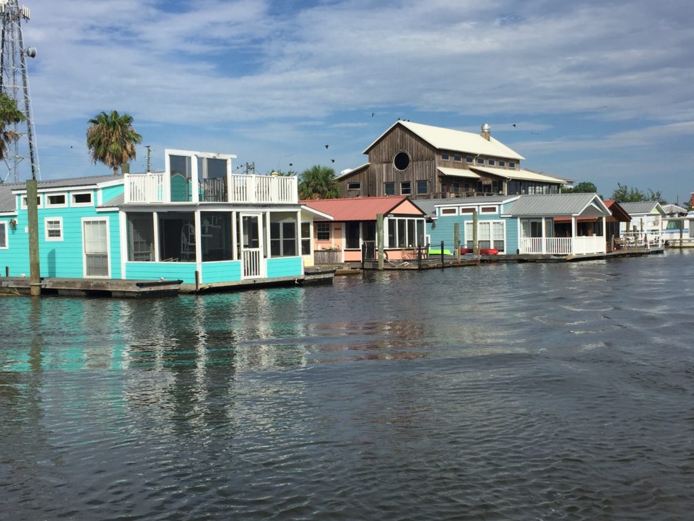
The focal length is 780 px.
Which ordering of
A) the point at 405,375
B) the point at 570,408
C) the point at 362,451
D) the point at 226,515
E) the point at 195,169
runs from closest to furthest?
the point at 226,515, the point at 362,451, the point at 570,408, the point at 405,375, the point at 195,169

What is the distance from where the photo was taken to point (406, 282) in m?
35.3

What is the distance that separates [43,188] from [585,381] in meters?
26.4

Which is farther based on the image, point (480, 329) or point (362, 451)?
point (480, 329)

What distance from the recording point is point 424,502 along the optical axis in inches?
300

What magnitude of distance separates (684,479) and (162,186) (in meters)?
24.5

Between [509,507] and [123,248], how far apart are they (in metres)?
25.3

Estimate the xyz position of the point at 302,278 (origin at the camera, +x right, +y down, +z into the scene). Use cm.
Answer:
(-189, 76, 3300)

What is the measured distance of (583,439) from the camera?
30.8ft

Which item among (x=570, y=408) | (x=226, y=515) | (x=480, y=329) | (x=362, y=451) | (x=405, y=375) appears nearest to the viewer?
(x=226, y=515)

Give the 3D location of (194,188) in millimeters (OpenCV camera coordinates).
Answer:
(-5583, -2649, 28484)

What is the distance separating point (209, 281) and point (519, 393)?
61.8 ft

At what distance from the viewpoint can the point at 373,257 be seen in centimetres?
4691

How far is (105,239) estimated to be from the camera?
31.1 m

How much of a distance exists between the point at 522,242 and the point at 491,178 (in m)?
19.7

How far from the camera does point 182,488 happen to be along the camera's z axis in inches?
318

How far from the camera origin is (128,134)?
5325 cm

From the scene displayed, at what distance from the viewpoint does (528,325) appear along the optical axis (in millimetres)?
19750

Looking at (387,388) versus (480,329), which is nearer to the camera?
(387,388)

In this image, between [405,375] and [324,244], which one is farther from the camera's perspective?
[324,244]

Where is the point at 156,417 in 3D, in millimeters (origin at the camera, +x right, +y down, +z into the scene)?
(-2629, 2170, 10734)

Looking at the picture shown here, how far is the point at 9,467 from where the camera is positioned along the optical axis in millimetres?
8758

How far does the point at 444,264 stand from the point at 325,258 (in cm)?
711
